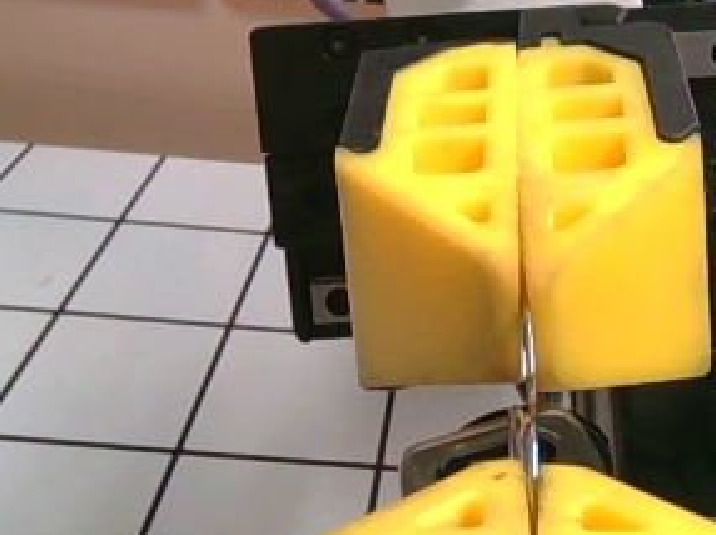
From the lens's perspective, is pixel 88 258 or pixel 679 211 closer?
pixel 679 211

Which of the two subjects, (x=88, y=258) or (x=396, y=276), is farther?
(x=88, y=258)

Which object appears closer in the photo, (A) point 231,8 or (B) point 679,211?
(B) point 679,211

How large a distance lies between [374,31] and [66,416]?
409 mm

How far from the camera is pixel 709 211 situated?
17.8cm

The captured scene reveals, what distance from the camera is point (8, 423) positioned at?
0.54 m

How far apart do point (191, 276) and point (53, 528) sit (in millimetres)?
197

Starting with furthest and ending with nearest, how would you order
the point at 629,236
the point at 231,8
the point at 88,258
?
the point at 231,8 > the point at 88,258 > the point at 629,236

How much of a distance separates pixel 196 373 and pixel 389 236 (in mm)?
457

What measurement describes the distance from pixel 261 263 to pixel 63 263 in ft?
0.40

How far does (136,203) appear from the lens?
0.71 m

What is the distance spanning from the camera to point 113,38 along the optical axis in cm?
79.3

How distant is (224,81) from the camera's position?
796 millimetres

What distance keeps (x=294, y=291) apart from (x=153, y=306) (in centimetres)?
42.7

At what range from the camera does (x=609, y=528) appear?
80mm

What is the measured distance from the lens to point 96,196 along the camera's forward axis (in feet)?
2.36

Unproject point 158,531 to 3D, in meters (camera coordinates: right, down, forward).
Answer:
(-0.087, 0.118, 0.480)

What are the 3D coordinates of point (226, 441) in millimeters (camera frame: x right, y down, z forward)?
(-64, 86, 526)

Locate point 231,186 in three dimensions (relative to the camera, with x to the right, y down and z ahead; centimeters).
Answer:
(-8.9, -6.0, 73.3)

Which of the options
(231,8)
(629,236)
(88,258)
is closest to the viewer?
(629,236)

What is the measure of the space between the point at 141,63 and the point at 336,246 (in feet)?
2.12

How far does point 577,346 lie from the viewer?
11.1 cm

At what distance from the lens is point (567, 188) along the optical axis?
11.9cm
